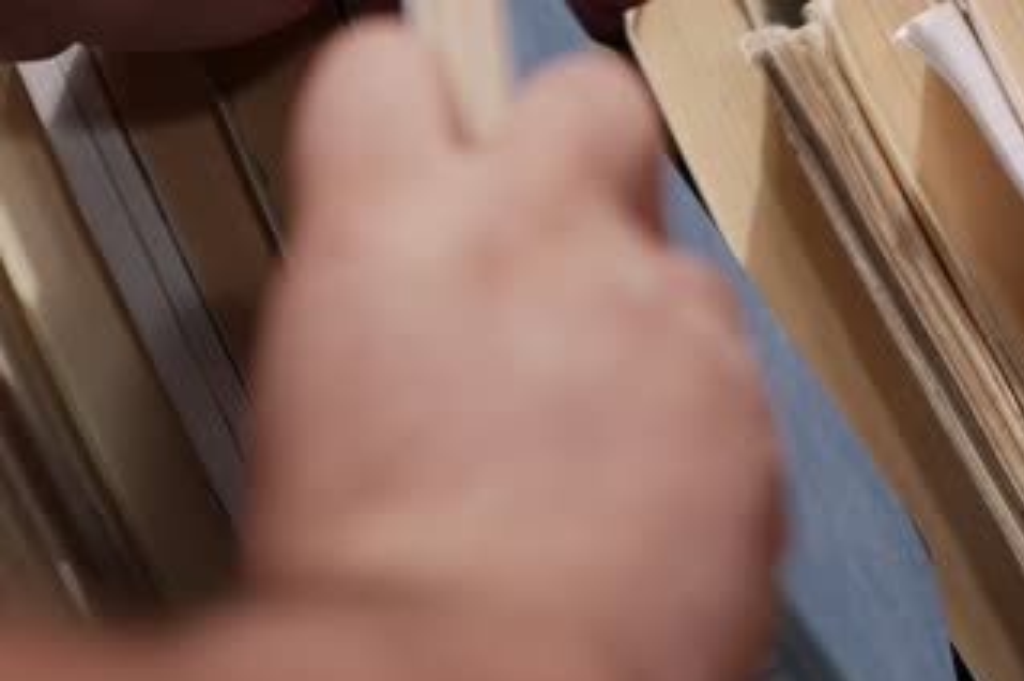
**Question:** Give me the depth of the beige book at [197, 184]. I need it in cm. Number only.
**Answer:** 72.8

**Question:** Report the depth value at the old book at [142, 261]. I need it in cm. Number only.
**Answer:** 72.5

